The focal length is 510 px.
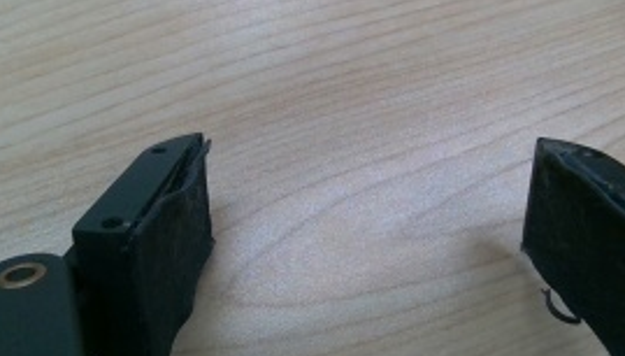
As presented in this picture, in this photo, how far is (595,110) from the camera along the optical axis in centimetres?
12.9

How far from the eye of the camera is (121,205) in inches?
2.68

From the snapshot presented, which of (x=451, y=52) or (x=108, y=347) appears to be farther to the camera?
(x=451, y=52)

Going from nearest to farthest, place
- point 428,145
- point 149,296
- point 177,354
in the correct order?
point 149,296, point 177,354, point 428,145

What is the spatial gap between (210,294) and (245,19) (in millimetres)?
75

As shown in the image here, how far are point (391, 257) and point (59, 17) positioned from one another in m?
0.108

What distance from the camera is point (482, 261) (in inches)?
4.34

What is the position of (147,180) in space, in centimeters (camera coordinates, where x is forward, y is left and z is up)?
(7.5, 2.4, 0.0)

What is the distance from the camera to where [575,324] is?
4.13 inches

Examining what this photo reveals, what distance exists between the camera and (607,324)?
7.2 centimetres

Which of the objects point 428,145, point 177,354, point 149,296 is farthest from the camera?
point 428,145

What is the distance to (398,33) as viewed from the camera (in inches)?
5.43

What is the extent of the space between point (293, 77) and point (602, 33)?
90 millimetres

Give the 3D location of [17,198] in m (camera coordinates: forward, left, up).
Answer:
(0.113, 0.066, -0.005)

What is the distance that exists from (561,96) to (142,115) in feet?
0.351

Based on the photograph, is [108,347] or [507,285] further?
[507,285]

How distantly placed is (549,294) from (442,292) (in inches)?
0.91

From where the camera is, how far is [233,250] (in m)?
0.110

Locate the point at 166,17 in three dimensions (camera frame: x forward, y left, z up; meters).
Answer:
(0.137, 0.040, 0.044)

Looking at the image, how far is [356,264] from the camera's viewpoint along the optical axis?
0.358 feet

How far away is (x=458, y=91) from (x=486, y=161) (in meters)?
0.021

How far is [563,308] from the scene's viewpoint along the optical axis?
106 mm

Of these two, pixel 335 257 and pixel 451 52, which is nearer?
pixel 335 257
